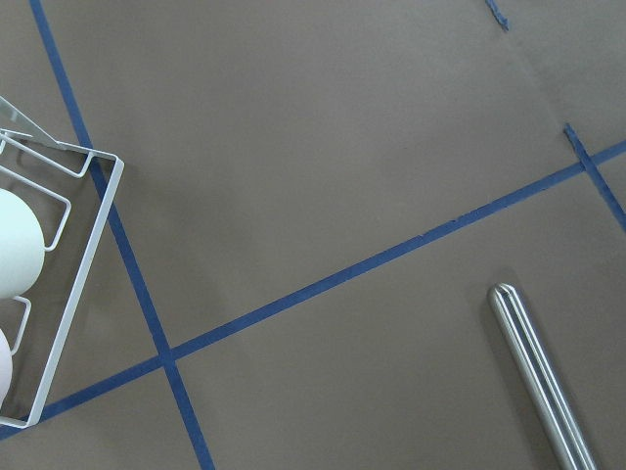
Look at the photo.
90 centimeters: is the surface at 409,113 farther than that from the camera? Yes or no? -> no
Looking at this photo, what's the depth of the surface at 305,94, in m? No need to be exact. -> about 0.42 meters
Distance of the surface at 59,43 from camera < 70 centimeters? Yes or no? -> yes
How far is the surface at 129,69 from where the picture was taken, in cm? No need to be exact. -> about 42 centimeters
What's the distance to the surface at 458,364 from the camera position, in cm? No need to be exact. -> about 37 centimeters
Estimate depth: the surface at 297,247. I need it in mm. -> about 386 millimeters
